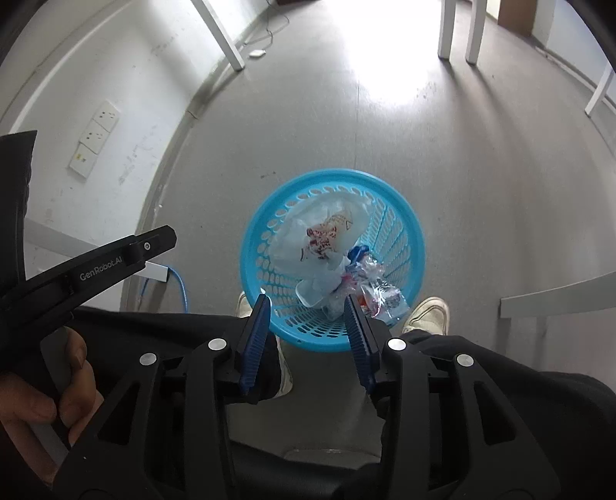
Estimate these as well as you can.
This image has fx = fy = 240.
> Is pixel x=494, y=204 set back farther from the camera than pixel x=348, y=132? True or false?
false
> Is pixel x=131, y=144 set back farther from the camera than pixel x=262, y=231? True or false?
true
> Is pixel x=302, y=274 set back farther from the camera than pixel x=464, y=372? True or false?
true
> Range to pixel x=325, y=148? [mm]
approx. 671 millimetres
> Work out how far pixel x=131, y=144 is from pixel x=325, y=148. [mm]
approx. 677 millimetres
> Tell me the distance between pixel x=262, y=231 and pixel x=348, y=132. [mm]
approx. 483 millimetres
